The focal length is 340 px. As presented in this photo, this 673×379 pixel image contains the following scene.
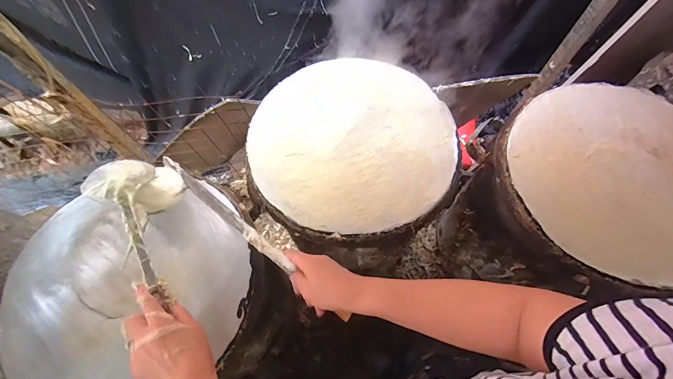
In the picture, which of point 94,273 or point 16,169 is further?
point 16,169

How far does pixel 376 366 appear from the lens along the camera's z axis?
3.894ft

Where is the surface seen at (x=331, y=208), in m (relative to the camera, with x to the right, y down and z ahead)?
(-0.009, 0.031, 0.557)

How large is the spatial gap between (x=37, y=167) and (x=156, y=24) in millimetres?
1140

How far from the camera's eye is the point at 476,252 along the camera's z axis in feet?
2.53

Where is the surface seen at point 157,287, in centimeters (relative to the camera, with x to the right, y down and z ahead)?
(-23.2, 12.8, 43.9)

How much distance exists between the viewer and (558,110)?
0.61 m

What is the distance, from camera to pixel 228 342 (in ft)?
1.57

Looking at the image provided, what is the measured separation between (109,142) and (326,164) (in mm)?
780

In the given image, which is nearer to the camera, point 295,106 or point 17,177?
point 295,106

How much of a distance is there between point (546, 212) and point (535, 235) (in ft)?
0.13

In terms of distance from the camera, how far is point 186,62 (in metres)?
1.22

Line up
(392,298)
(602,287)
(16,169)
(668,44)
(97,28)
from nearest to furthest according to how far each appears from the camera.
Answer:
(392,298)
(602,287)
(668,44)
(97,28)
(16,169)

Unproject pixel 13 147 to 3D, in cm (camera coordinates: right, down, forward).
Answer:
(-151.8, -19.9, 159.2)

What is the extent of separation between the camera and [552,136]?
1.943ft

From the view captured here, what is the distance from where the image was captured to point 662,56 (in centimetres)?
80.6

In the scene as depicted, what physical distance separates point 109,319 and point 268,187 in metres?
0.30

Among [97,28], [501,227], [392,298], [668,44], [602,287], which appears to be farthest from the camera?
[97,28]

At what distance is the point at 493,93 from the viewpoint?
62.29 inches

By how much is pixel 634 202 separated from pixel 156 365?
728 mm

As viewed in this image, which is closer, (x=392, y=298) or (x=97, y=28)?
(x=392, y=298)

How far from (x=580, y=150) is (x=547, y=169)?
0.07m

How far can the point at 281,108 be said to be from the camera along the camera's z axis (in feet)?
2.11
